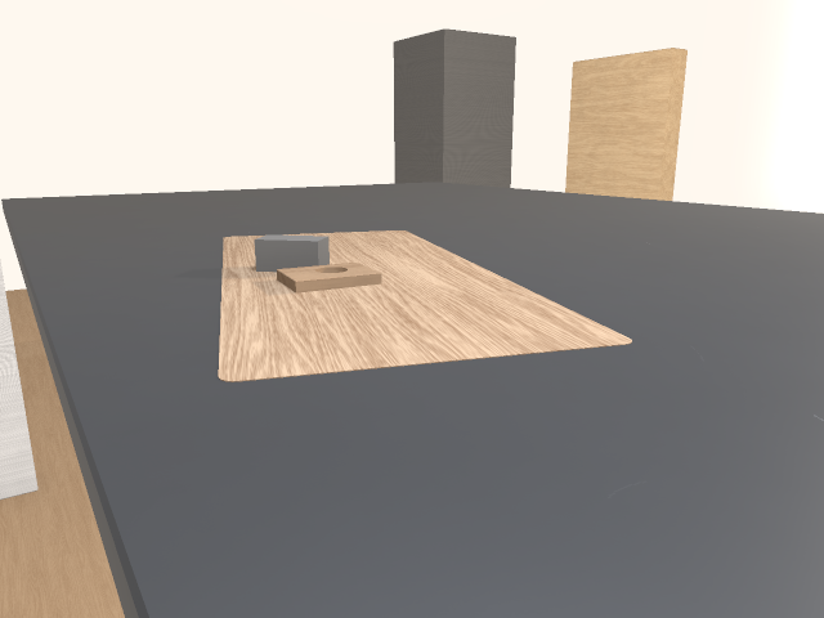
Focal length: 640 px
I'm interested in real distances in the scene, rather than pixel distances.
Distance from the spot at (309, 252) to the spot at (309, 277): 2.6 inches
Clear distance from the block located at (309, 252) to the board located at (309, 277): 0.4 inches
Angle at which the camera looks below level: 14 degrees
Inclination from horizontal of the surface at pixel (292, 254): 90 degrees
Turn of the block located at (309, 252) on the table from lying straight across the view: 11 degrees
